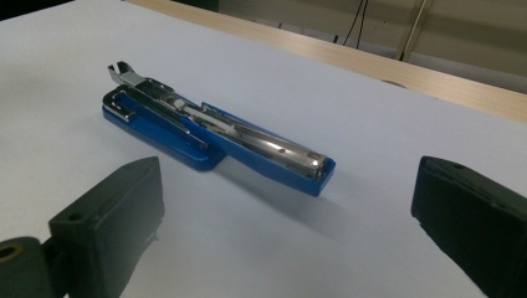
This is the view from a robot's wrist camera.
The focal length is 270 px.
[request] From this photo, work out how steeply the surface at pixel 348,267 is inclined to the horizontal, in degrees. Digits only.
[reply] 0
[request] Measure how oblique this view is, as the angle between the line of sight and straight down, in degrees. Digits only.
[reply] 44
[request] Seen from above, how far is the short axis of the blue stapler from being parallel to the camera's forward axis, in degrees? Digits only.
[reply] 35
